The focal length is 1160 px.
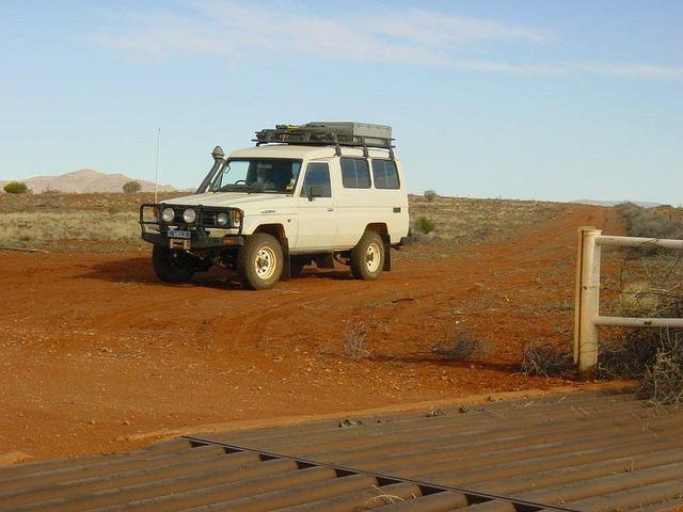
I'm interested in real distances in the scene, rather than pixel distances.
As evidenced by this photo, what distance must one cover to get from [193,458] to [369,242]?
40.9 feet

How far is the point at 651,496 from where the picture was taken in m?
5.34

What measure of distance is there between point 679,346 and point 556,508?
3845 millimetres

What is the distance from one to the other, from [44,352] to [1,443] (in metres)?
3.75

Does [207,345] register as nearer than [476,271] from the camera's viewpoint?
Yes

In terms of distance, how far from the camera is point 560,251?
1113 inches

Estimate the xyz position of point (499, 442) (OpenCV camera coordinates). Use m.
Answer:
(0.91, 1.07, 6.62)

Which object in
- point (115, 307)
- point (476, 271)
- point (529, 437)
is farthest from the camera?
point (476, 271)

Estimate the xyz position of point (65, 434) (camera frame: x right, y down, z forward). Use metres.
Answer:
(-1.62, 1.05, 6.81)

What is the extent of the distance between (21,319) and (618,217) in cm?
4595

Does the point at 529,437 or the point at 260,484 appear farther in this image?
the point at 529,437

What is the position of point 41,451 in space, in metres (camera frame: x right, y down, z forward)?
(-1.65, 1.08, 6.36)

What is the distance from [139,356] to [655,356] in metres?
4.43

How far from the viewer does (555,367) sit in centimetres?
955

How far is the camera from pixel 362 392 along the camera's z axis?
8.95 metres

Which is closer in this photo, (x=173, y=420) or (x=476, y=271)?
(x=173, y=420)

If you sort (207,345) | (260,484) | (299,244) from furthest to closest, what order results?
(299,244), (207,345), (260,484)

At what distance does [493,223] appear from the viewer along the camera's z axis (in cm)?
4778

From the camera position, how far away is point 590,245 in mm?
9125

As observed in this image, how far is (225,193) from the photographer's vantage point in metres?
17.0

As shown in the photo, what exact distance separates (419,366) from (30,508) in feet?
17.9

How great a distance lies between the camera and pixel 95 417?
7.41 metres

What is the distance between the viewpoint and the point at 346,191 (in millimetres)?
17656
